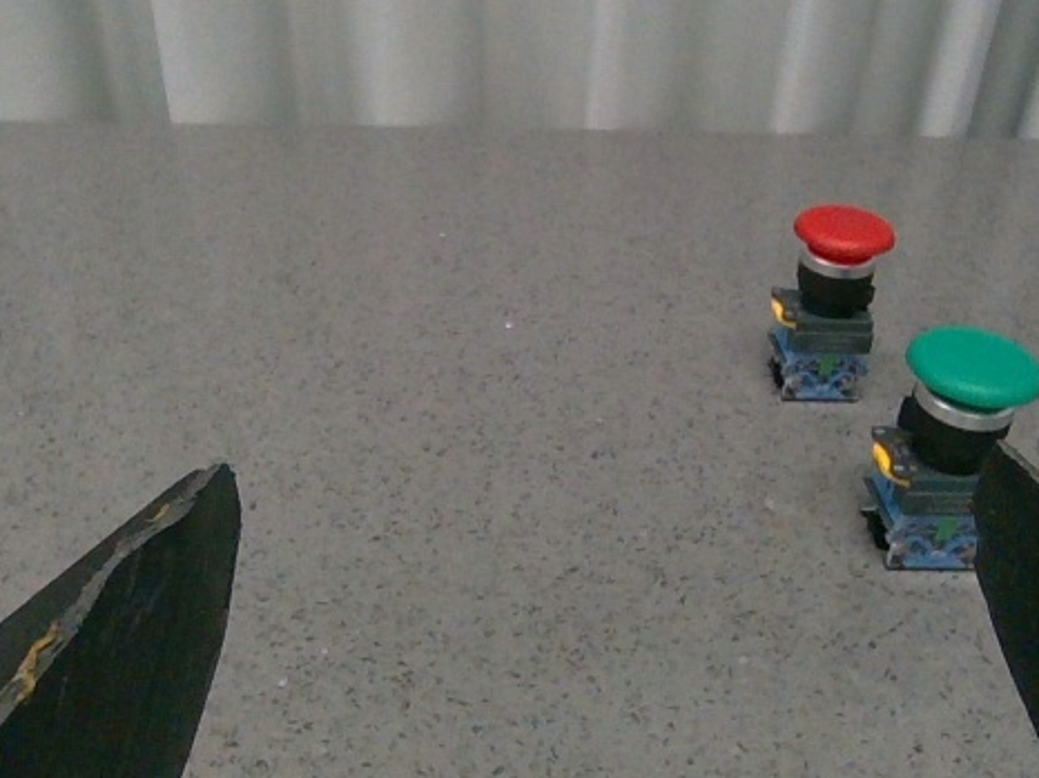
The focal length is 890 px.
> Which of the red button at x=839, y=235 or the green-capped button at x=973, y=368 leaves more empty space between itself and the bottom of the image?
the red button
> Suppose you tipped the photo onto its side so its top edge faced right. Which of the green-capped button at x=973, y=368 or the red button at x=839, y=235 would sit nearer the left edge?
the green-capped button
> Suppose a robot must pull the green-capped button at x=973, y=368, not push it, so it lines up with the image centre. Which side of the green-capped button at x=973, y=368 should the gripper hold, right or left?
left
